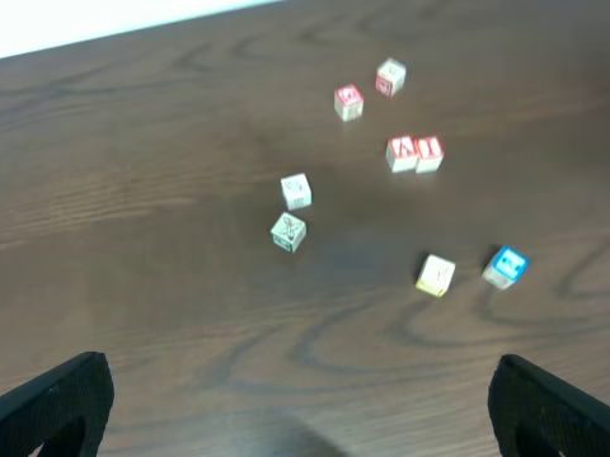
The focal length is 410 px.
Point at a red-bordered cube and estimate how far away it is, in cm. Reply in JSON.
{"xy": [348, 100], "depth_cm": 55.0}
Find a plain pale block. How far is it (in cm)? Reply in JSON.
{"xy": [289, 229], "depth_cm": 47.3}
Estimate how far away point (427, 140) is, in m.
0.52
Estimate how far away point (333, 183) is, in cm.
53.1
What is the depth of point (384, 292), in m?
0.47
